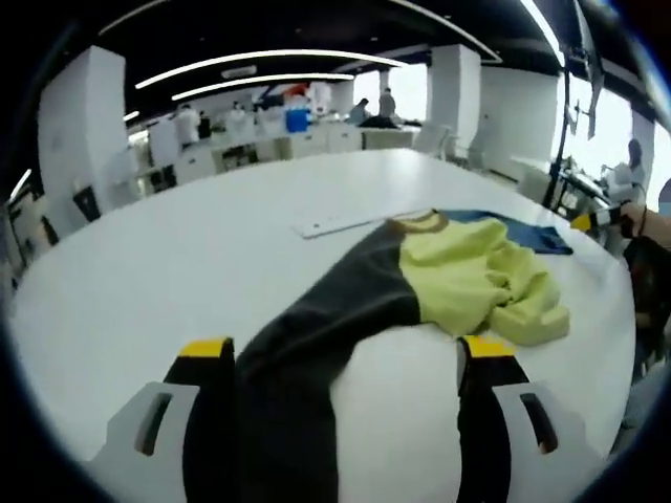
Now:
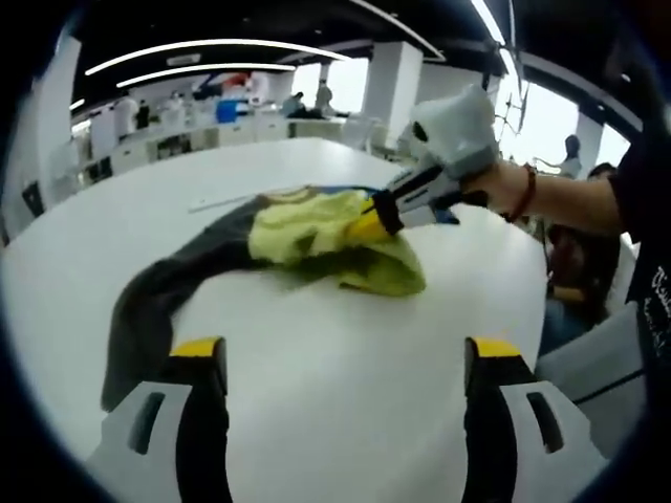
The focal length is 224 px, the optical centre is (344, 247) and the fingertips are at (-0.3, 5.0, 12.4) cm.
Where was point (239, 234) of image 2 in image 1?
[388, 275]
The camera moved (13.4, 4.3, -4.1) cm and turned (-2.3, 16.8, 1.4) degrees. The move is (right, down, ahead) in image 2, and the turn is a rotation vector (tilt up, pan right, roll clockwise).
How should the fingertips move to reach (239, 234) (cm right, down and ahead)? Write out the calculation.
Same point in image 1: (388, 275)
Lens distortion: too large to triangulate
Depth ~ 31.3 cm
Right of the camera ~ -15.9 cm
Down from the camera ~ -2.0 cm
From the fingertips = (right, down, depth) - fingertips = (-15.9, -2.0, 31.3) - (-0.3, 5.0, 12.4) = (-15.6, -7.0, 18.9) cm
If I closed now, would that point be between the fingertips? no
